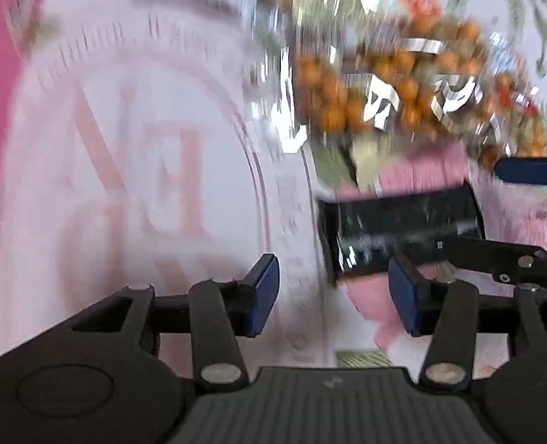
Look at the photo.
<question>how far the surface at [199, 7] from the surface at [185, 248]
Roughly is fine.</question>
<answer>17 centimetres</answer>
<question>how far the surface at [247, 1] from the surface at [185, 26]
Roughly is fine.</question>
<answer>5 centimetres</answer>
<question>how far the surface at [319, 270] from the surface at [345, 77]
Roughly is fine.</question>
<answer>12 centimetres</answer>
